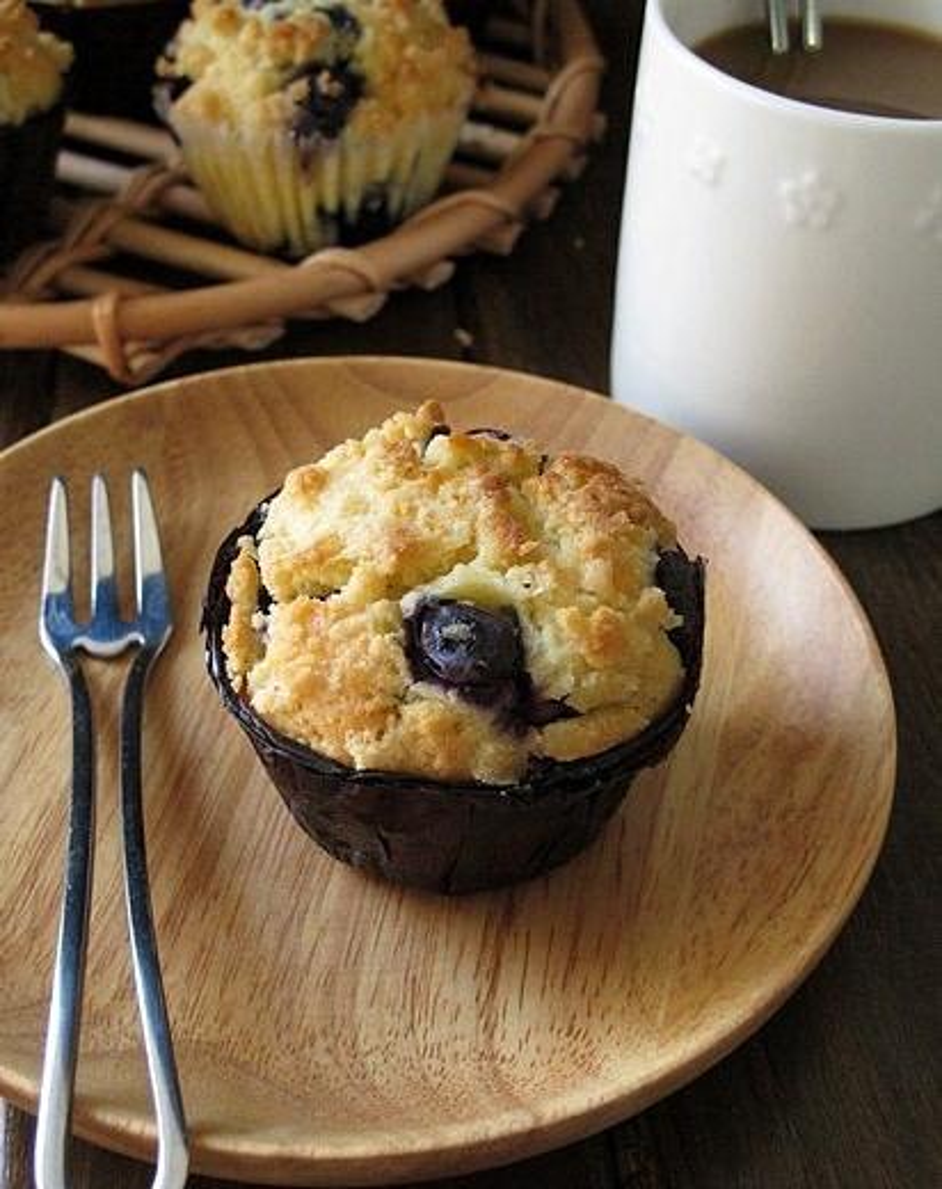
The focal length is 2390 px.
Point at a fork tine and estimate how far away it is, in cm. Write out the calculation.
Pixel: (56, 575)
Opposite edges: (56, 661), (58, 479)
Apparent size = √((58 − 56)² + (661 − 479)²) = 182 px
Actual size ≈ 3.1 cm
Distance from the camera = focal length × actual size / apparent size = 2390 × 3.1 / 182 = 40.7 cm
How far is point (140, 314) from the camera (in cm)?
45.4
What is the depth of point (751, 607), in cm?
40.9
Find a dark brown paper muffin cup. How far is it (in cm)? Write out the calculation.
Pixel: (451, 810)
Opposite edges: (277, 787), (675, 741)
Apparent size = √((675 − 277)² + (787 − 741)²) = 401 px
Actual size ≈ 5.8 cm
Distance from the camera = focal length × actual size / apparent size = 2390 × 5.8 / 401 = 34.6 cm
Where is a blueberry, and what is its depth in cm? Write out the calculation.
Pixel: (467, 643)
Opposite edges: (412, 627), (522, 659)
Apparent size = √((522 − 412)² + (659 − 627)²) = 115 px
Actual size ≈ 1.6 cm
Distance from the camera = focal length × actual size / apparent size = 2390 × 1.6 / 115 = 33.3 cm
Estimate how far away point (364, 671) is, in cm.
34.0
